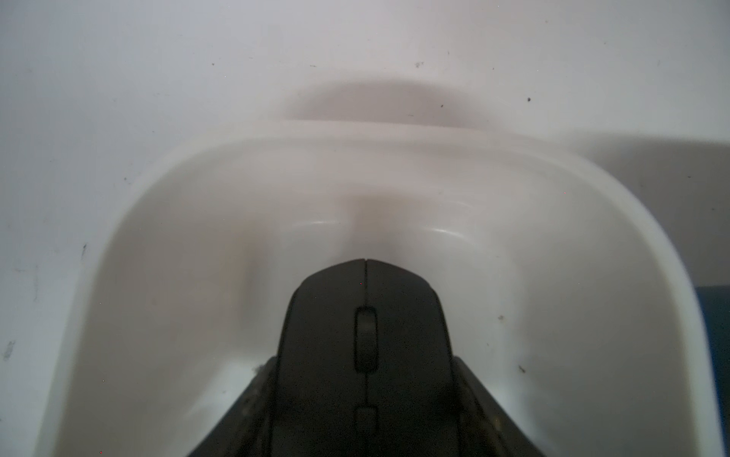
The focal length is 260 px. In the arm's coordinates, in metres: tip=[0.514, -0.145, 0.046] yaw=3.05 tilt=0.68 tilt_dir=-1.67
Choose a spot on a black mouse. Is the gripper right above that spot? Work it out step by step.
Black mouse: pixel (365, 317)
Going straight down, the gripper lands at: (363, 368)
Error right in the picture ≈ 0.001 m
Error up in the picture ≈ 0.019 m
Picture right, in the arm's axes = (cos(yaw), sin(yaw)) = (cos(3.05), sin(3.05)) = (-0.996, 0.091)
Picture up, in the arm's axes = (-sin(yaw), cos(yaw)) = (-0.091, -0.996)
Move = error right × picture right + error up × picture up = 0.001 × (-0.996, 0.091) + 0.019 × (-0.091, -0.996) = (-0.003, -0.019) m
Target = tip + move = (0.514, -0.145) + (-0.003, -0.019) = (0.511, -0.164) m
Distance to move = √((-0.003)² + (-0.019)²) = 0.019 m
Lined up (within 0.02 m)? 0.019 < 0.02, so yes
